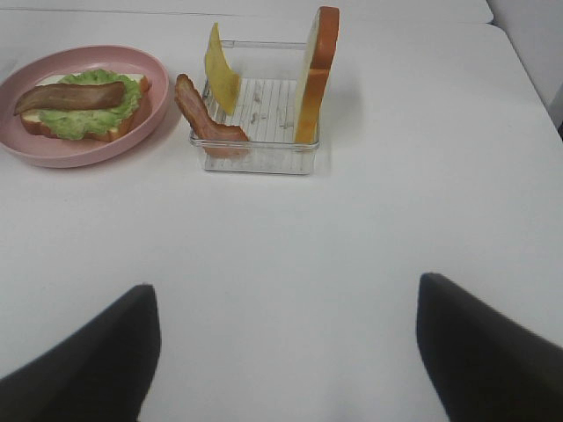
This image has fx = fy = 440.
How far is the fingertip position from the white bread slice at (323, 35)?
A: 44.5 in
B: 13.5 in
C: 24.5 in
B
